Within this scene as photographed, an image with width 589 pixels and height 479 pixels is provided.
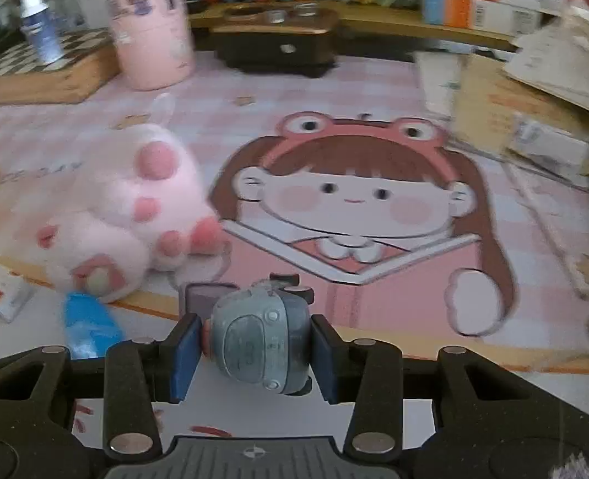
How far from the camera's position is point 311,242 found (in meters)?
0.245

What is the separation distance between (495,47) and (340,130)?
247 millimetres

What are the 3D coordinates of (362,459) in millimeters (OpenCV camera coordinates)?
(11, 34, 56)

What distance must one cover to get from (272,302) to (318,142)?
217 mm

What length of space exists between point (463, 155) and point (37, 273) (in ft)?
1.052

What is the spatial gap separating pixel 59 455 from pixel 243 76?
41.3 cm

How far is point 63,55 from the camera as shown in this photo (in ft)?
1.332

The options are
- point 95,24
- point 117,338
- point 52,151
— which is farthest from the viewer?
point 95,24

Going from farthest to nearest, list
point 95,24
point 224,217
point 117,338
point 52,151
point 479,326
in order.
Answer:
point 95,24 → point 52,151 → point 224,217 → point 479,326 → point 117,338

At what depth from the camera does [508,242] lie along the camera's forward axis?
236 millimetres

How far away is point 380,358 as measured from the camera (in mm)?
90

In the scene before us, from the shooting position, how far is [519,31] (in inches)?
15.13

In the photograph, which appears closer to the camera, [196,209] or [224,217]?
[196,209]

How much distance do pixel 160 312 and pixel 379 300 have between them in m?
0.118

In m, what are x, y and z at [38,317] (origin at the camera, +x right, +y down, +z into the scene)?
(-0.152, 0.049, 0.211)

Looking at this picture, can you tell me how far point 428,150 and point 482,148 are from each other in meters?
0.045

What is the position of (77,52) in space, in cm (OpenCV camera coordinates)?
(-25.9, -22.8, 41.1)

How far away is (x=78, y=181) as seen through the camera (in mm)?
204

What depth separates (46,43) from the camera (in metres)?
0.378

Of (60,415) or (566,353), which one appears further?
(566,353)

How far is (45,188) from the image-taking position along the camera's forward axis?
11.75 inches

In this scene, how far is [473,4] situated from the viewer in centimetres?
38.2
